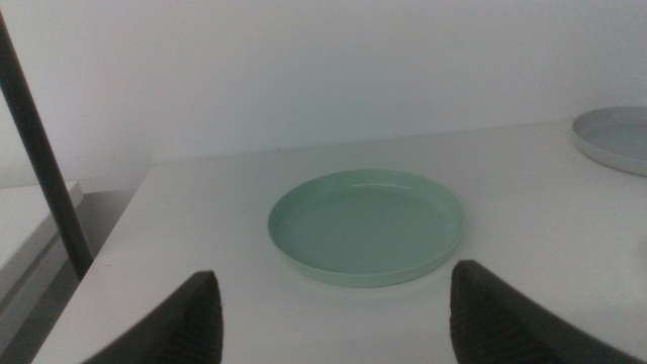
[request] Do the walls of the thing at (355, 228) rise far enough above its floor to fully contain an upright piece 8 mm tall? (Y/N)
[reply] Y
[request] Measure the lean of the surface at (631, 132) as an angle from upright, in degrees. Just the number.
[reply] 89
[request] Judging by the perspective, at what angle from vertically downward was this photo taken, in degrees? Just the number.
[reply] 64
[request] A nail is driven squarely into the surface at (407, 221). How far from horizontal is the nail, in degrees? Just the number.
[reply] 90
